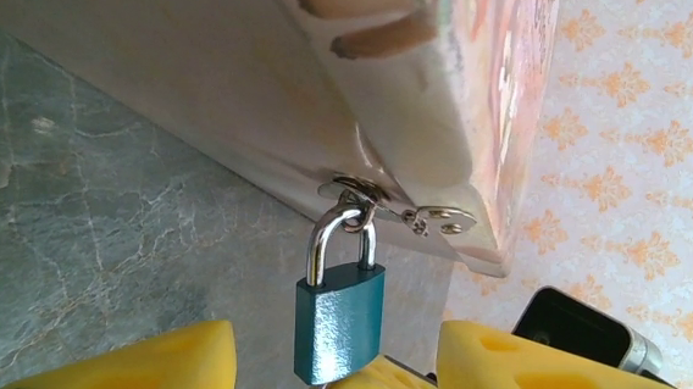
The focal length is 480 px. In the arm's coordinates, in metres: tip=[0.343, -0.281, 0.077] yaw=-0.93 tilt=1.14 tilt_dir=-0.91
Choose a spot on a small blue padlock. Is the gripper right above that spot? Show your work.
Small blue padlock: pixel (339, 326)
Going straight down, the gripper lands at: (102, 263)
Error right in the image: about 0.017 m
Error up in the image: about -0.013 m
Image right, in the arm's axes = (cos(yaw), sin(yaw)) = (cos(-0.93), sin(-0.93)) = (0.598, -0.802)
Image up, in the arm's axes = (-sin(yaw), cos(yaw)) = (0.802, 0.598)
Move = error right * image right + error up * image up = 0.017 * (0.598, -0.802) + (-0.013) * (0.802, 0.598) = (0.000, -0.021) m
Goal = tip + move = (0.343, -0.281) + (0.000, -0.021) = (0.343, -0.302) m
Length of the move = sqrt(0.000^2 + (-0.021)^2) = 0.021 m
Lined up (within 0.02 m)? 0.021 >= 0.02, so no
